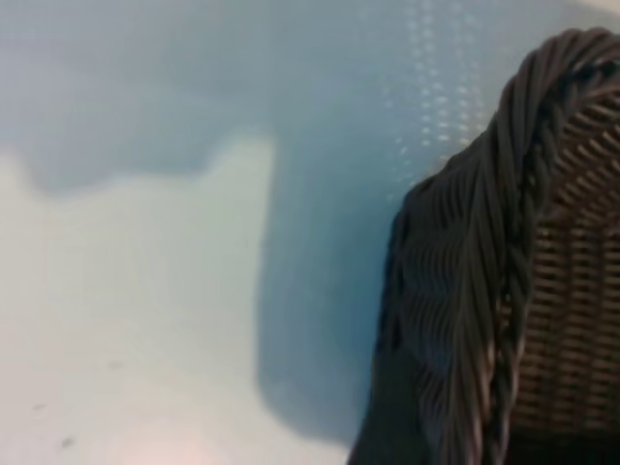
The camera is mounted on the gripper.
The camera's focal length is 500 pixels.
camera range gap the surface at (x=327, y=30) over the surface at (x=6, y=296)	3.6cm
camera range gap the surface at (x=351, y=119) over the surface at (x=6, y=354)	4.2cm
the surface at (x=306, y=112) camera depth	19.8cm
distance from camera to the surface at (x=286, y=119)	19.5cm
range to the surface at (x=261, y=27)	18.8cm
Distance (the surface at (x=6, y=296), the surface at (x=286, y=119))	11.3cm
